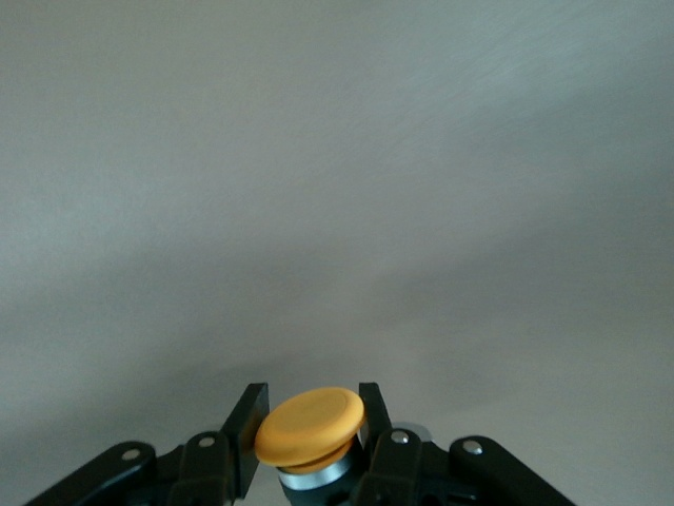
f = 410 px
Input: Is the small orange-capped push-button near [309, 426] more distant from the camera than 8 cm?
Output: Yes
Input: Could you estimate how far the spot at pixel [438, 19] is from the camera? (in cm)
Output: Its depth is about 22.4 cm.
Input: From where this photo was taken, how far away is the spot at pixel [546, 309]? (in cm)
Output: That's 25.4 cm.
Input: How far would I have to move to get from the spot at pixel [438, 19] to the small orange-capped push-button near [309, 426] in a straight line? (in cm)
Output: My estimate is 21.8 cm.
